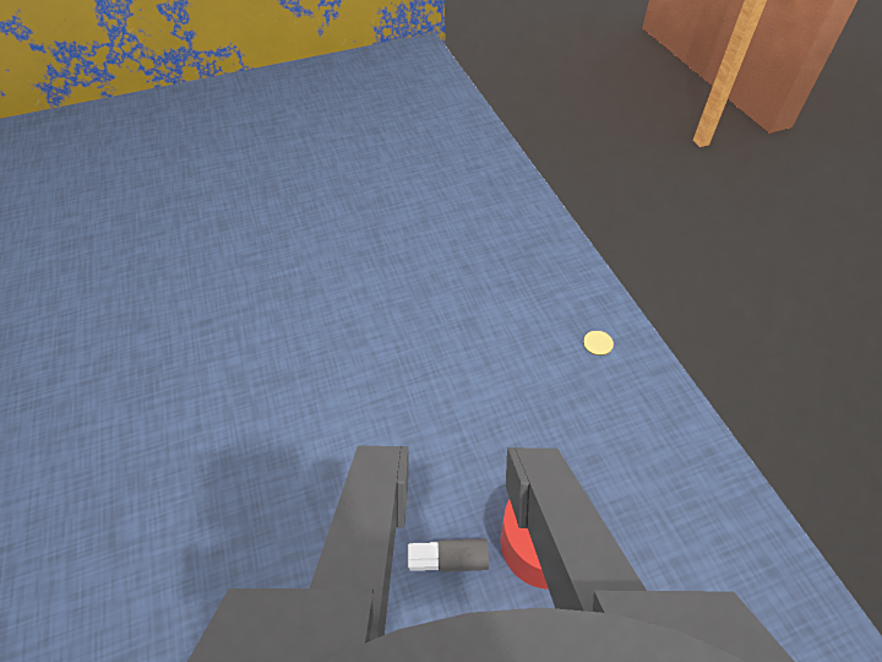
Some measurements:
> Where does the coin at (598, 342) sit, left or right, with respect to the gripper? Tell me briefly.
The side of the gripper that the coin at (598, 342) is on is the right.
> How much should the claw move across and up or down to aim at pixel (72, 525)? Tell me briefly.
Depth aside, aligning with pixel (72, 525) needs a move of 20.2 cm left and 8.9 cm down.
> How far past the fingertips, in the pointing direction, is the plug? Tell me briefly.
Along the gripper's pointing direction, the plug lies ahead of the fingertips by 10.7 cm.
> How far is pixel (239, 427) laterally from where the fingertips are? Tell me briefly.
The sideways correction needed to align the end effector with pixel (239, 427) is 12.2 cm left.
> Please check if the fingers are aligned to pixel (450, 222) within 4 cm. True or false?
False.
